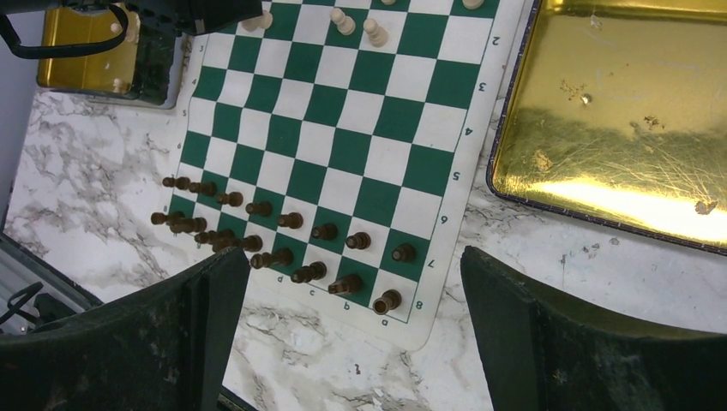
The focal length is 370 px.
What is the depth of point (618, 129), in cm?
25.7
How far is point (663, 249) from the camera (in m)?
0.25
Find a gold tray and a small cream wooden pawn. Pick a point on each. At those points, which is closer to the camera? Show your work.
Gold tray: pixel (609, 150), depth ≈ 25.9 cm
Small cream wooden pawn: pixel (375, 30), depth ≈ 31.7 cm
Depths: 25.9 < 31.7
Answer: gold tray
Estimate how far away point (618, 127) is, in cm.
25.7
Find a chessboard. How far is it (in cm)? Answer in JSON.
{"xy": [339, 103], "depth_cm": 34.3}
